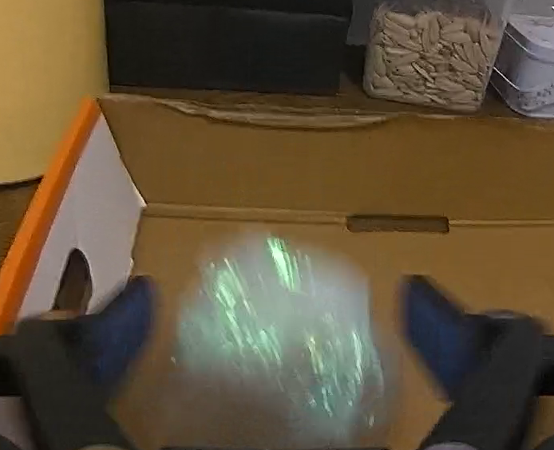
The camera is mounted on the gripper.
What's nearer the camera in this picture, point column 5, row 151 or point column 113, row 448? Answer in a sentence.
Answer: Point column 113, row 448 is in front.
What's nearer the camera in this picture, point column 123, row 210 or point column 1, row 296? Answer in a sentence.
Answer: Point column 1, row 296 is in front.
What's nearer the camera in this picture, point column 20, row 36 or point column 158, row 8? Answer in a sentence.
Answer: Point column 20, row 36 is in front.
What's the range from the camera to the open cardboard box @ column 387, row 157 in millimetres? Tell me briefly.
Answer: Around 300 millimetres.
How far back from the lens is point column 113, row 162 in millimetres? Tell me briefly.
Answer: About 282 millimetres from the camera.
